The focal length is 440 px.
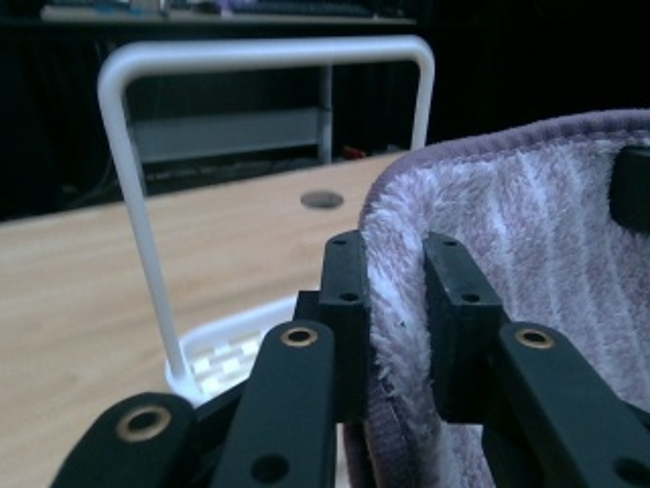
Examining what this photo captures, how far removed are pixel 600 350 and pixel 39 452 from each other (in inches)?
10.45

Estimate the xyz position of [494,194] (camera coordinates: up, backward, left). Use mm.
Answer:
(13, -111, -44)

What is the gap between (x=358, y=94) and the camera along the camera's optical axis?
228.9cm

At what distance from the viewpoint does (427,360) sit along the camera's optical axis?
0.084m

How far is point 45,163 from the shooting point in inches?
54.26

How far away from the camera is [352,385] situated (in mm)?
76

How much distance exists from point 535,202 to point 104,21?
1060 millimetres

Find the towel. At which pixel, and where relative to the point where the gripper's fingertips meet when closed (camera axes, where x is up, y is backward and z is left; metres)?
(549, 253), offset (0.004, 0.001, -0.042)

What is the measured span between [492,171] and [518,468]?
7.4 centimetres

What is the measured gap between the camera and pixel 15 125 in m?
1.358

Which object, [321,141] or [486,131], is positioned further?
[321,141]

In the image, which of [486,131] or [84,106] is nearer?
[486,131]

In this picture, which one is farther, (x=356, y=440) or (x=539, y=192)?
(x=539, y=192)

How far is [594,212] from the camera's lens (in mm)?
115

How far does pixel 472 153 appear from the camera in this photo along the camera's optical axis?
11.3 centimetres

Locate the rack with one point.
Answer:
(135, 226)

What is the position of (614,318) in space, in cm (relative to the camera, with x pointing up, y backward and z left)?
(-2.0, -11.2, -7.6)

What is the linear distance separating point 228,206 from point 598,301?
0.406 meters

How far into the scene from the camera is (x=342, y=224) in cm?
44.8
